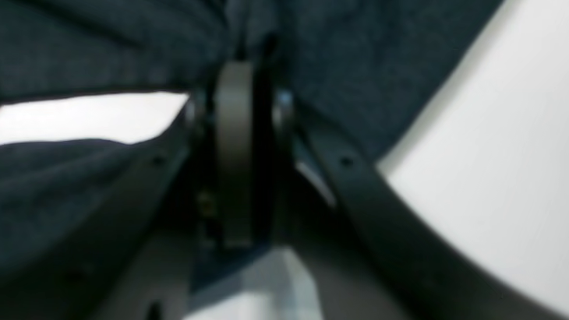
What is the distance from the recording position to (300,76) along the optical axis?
122mm

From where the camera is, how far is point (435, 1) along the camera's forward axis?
13.2 centimetres

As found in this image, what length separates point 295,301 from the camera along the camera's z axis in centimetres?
12.1

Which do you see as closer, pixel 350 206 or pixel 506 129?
pixel 350 206

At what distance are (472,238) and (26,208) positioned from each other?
125 millimetres

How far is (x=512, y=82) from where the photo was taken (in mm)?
139

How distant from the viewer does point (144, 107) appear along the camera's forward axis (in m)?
0.122

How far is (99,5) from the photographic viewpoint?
0.122 meters

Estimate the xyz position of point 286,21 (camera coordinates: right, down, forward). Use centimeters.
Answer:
(0.0, -4.1, 12.5)

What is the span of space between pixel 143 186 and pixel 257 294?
57 millimetres

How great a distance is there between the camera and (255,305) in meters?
0.120

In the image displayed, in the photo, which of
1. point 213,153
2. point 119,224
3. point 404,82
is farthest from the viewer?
point 404,82

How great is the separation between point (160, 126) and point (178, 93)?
0.45 inches

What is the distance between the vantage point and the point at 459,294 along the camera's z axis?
0.056m

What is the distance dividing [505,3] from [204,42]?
9.8 cm

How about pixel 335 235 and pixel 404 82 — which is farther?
pixel 404 82

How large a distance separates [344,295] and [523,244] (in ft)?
0.263

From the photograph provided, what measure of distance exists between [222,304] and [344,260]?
0.058 m

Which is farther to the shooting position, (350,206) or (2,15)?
(2,15)

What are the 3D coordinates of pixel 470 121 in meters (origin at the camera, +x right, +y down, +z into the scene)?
(0.057, -0.012, 0.135)

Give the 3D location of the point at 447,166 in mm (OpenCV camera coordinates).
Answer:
(48, 2, 132)

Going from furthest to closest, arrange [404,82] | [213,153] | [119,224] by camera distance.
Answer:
[404,82]
[213,153]
[119,224]

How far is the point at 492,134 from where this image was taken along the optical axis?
13.5 centimetres
